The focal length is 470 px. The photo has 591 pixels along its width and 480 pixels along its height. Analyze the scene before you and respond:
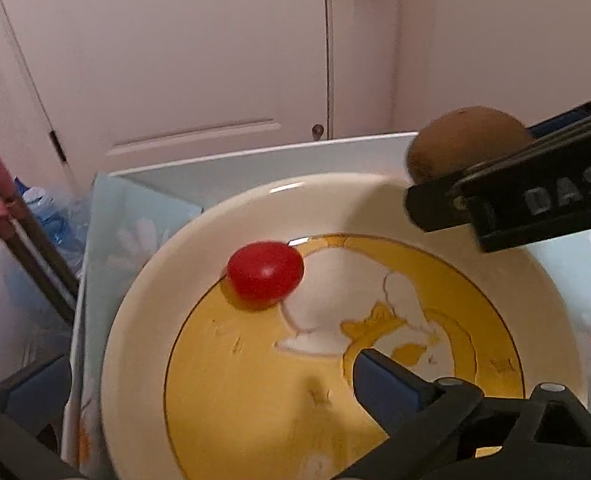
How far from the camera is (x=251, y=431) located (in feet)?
0.60

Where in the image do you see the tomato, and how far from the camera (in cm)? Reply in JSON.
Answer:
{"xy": [265, 272], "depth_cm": 21.2}

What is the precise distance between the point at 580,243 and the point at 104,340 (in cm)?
27.7

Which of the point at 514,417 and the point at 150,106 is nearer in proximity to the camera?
the point at 514,417

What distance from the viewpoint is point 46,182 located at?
1.21 m

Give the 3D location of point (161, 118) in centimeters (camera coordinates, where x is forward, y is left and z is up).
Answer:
(119.8, 35.5, 33.1)

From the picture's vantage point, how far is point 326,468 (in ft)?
0.57

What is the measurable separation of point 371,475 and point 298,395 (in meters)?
0.14

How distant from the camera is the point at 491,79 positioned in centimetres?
77.6

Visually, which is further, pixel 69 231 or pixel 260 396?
pixel 69 231

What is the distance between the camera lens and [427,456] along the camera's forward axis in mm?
72

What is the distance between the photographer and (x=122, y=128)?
46.94 inches

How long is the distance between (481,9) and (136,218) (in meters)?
0.78

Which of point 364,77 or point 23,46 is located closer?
point 23,46

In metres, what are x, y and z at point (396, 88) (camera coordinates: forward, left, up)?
(1.261, -0.298, 0.425)

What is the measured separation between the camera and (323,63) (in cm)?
117.1

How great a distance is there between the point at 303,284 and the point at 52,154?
46.98 inches

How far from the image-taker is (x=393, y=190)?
0.786 feet

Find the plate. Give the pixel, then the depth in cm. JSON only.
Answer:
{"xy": [142, 294], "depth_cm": 19.7}
